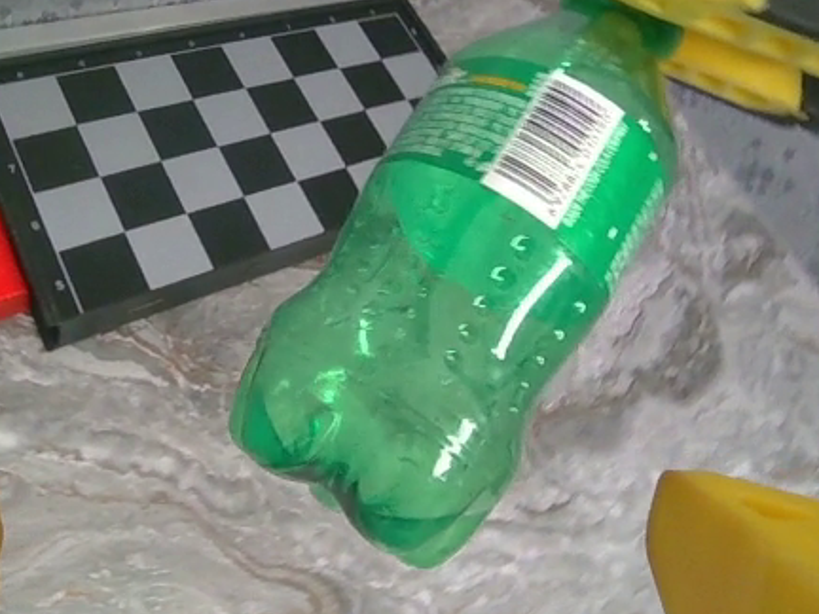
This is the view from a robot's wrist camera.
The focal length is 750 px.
sideways alignment to the green bottle (m; use signs: + is left): -0.029
sideways alignment to the thin printed label (m; positive means left): -0.045
sideways alignment to the checkerboard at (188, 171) (m; use signs: + is left): 0.082
required vertical fingertip shift to the thin printed label, wrist frame (m; use signs: + is down): -0.025
the thin printed label observed depth (m): 0.148
